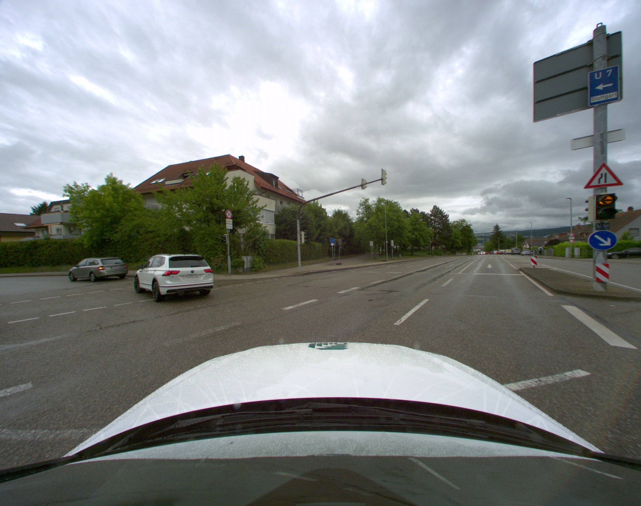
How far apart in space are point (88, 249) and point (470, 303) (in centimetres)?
3259

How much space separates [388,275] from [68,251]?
105 ft

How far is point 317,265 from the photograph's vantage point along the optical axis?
80.4 feet

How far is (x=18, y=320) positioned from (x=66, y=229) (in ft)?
131

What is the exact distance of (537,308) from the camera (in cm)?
591

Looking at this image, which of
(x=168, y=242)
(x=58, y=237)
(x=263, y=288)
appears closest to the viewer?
(x=263, y=288)

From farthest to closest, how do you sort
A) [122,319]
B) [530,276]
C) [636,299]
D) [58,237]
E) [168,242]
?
[58,237] > [168,242] > [530,276] > [636,299] > [122,319]

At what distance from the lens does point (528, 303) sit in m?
6.40

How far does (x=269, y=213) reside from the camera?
27.6 meters

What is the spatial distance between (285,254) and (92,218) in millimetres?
17192

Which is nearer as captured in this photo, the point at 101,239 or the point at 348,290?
the point at 348,290

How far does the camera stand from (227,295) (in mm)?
9289

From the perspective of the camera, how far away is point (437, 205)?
73.3 meters

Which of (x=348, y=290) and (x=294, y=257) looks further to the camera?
(x=294, y=257)

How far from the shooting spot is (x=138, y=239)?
21760 millimetres

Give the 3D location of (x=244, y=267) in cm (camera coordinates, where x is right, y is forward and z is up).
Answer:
(-576, 1710, -113)

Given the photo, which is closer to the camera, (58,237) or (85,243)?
(85,243)

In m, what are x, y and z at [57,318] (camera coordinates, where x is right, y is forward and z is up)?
(-7.00, 6.28, -1.73)

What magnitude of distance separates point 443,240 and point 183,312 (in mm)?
74152

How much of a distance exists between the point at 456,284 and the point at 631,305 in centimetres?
460

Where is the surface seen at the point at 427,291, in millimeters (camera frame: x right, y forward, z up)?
(3688, 8617, -1429)

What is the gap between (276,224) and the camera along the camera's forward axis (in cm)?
2900

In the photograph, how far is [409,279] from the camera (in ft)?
41.3
